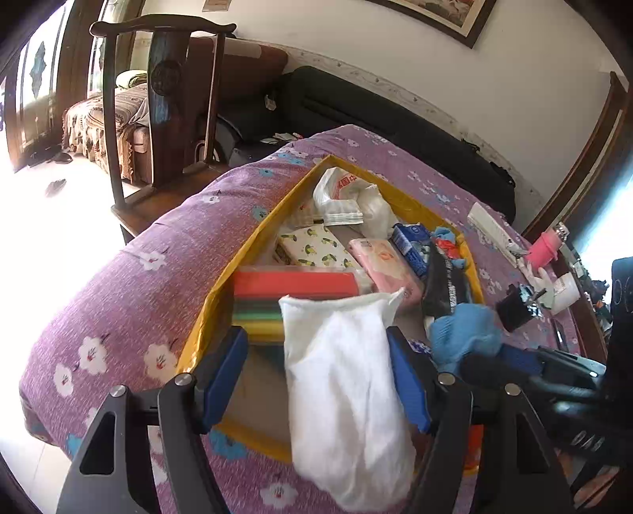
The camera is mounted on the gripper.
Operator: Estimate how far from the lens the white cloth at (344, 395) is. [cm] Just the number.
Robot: 9
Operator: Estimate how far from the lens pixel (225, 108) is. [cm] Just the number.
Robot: 104
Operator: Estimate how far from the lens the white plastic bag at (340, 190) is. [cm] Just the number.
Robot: 26
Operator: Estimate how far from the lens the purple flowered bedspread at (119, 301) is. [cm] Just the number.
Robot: 12
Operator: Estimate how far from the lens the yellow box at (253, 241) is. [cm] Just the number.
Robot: 16
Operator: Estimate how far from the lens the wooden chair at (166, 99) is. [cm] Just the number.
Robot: 44
